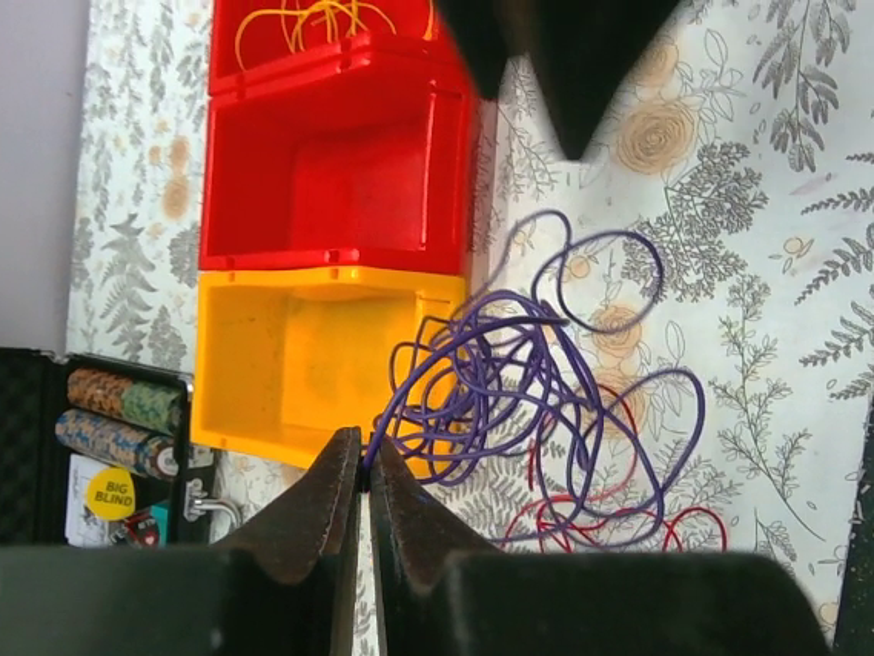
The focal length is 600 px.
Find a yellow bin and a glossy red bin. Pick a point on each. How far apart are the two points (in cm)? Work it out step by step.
Yellow bin: pixel (295, 344), depth ≈ 46.7 cm
Glossy red bin: pixel (340, 162), depth ≈ 44.4 cm
Offset across the image ≈ 13.8 cm
Depth offset = 46.7 − 44.4 = 2.3 cm
Straight-line distance = √(offset across the image² + depth offset²) = √(13.8² + 2.3²) = 14.0 cm
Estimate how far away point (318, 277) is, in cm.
35.6
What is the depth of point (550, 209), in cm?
35.5
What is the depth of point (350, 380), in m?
0.436
